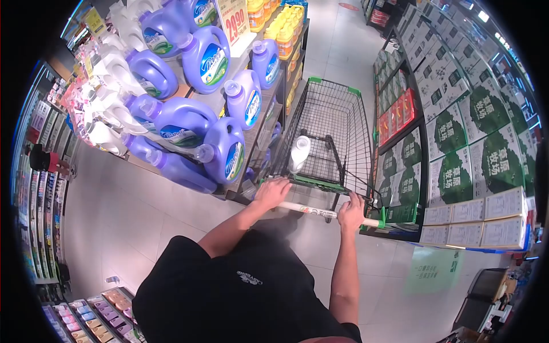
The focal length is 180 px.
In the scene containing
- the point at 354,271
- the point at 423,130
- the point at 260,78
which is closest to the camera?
the point at 354,271

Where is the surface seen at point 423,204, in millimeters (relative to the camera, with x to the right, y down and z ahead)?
(798, 128, 732)

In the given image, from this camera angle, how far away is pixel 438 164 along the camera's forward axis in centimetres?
66.3

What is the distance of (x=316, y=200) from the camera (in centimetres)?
152.5

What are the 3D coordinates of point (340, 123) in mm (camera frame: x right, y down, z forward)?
(443, -428, 1192)

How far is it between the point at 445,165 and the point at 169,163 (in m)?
1.222

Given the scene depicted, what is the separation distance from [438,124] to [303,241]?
1364 millimetres

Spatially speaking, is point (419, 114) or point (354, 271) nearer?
point (354, 271)

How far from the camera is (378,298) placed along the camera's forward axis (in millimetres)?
1354

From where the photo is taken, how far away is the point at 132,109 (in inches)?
19.15

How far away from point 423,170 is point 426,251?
136.9 centimetres

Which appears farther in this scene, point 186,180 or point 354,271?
point 186,180

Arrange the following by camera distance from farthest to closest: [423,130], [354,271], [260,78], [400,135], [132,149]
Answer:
[400,135] → [423,130] → [260,78] → [132,149] → [354,271]

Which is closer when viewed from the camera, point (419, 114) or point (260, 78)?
point (260, 78)

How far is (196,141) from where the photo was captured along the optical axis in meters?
0.594

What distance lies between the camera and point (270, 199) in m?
0.580

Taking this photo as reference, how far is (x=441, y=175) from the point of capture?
0.625 m

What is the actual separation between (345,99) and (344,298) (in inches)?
46.66

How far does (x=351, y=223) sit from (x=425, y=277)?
2.013 meters

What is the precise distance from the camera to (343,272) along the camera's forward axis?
46.6 centimetres

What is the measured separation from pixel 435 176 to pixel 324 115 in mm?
871

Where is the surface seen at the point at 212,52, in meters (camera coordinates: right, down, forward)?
(-0.227, -0.437, 0.443)

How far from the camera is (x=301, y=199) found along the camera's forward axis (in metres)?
1.575
